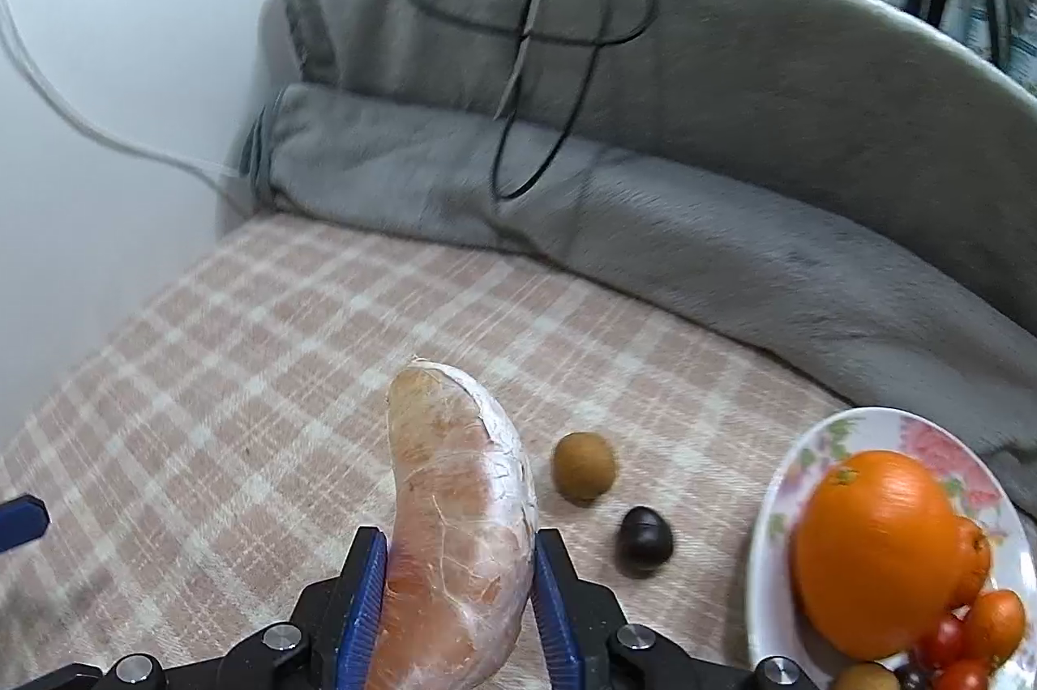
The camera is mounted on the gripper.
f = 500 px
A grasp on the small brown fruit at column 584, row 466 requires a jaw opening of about 3 cm.
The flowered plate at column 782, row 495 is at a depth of 15 cm.
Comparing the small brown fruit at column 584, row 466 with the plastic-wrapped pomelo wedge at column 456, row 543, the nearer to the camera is the plastic-wrapped pomelo wedge.
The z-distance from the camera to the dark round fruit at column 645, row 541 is 16 cm.
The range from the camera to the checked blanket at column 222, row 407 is 24 cm.
